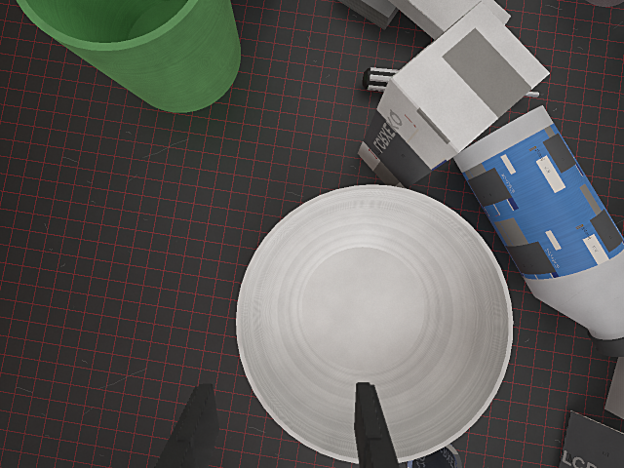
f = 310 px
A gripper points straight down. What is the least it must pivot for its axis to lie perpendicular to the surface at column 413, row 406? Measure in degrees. 44
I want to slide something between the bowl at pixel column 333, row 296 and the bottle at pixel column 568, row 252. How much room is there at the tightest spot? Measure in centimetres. 2.7
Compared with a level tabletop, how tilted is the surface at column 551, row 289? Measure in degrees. 69
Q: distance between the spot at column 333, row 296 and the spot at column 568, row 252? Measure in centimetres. 17.3
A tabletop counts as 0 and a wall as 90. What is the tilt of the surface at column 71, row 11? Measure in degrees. 85
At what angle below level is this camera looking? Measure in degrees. 87
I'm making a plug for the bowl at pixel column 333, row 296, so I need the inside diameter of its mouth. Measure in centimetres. 19.0
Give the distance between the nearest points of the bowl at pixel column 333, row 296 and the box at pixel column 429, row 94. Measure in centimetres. 0.6
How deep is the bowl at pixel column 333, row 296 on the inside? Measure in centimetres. 5.1
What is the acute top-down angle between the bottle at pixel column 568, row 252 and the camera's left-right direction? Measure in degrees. 61
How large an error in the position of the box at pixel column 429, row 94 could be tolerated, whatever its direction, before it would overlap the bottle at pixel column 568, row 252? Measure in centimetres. 0.6
